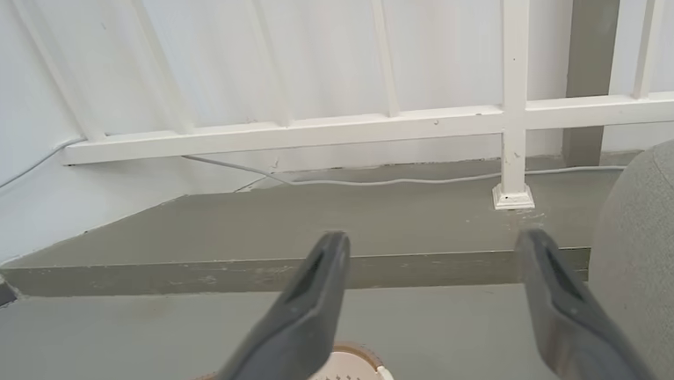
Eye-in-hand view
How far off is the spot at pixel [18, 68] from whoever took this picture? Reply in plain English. Relative to the camera, the spot at pixel [18, 68] sits at a depth of 85.2 cm.
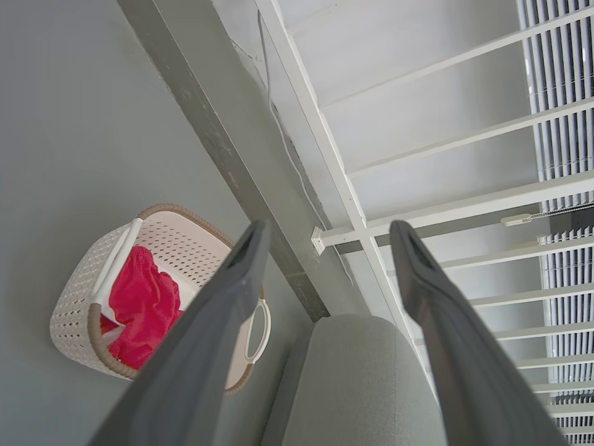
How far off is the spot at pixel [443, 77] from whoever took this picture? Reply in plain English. Relative to the camera, the spot at pixel [443, 77] sits at a depth of 84.5 cm.
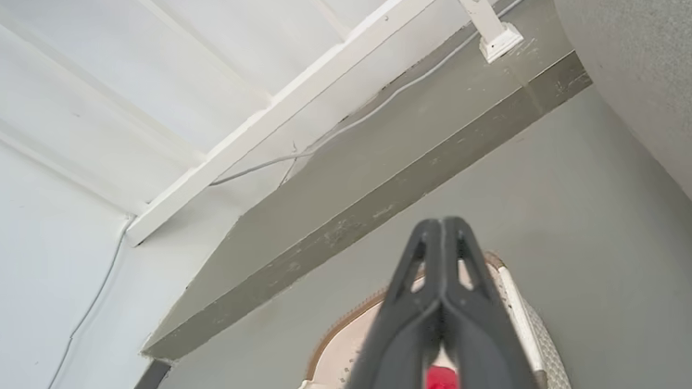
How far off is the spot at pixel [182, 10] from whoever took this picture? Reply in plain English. Relative to the camera, the spot at pixel [182, 10] sits at a depth of 99.5 cm.
